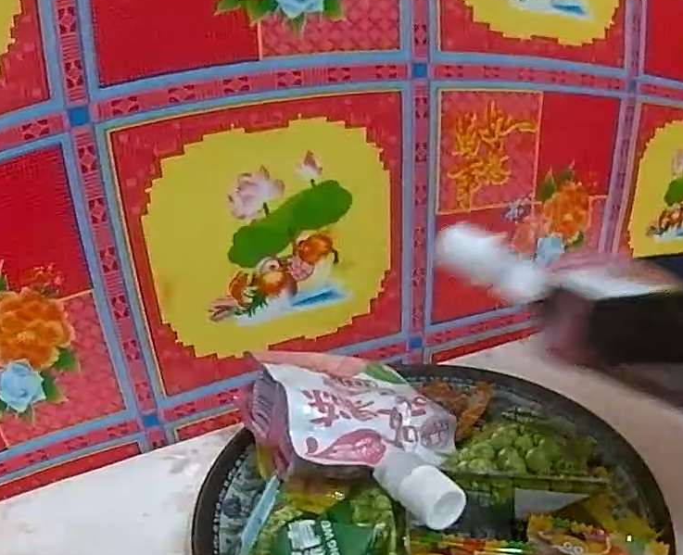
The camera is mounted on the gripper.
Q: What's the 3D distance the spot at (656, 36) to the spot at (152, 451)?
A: 37.6 centimetres or so.
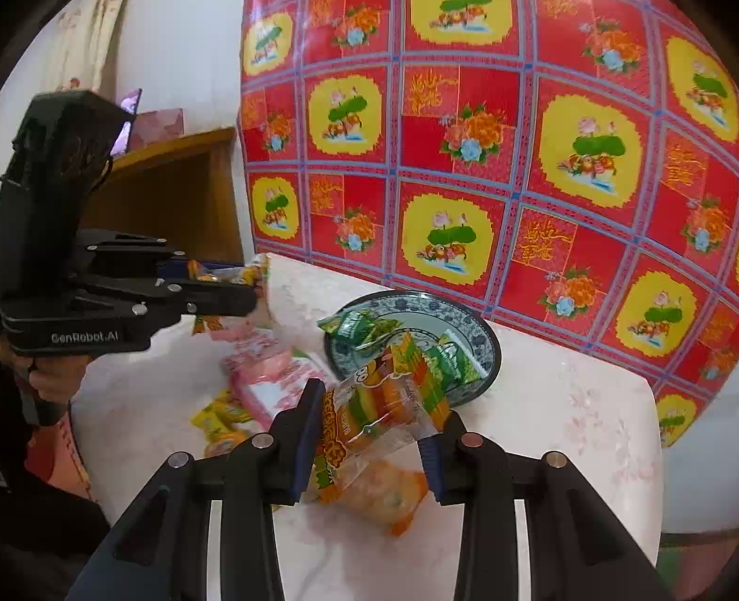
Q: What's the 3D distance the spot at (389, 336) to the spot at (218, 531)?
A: 22.8 centimetres or so.
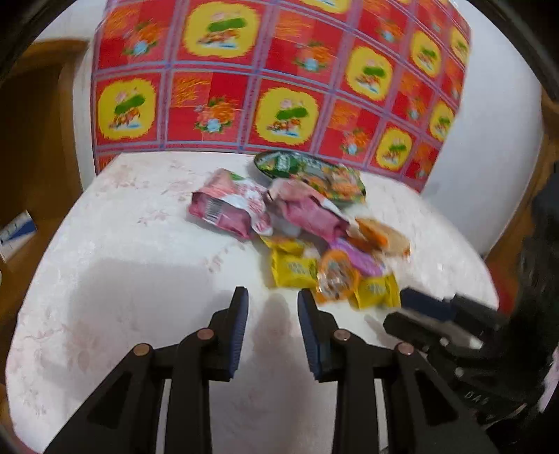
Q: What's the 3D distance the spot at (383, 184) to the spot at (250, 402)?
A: 46.1 centimetres or so.
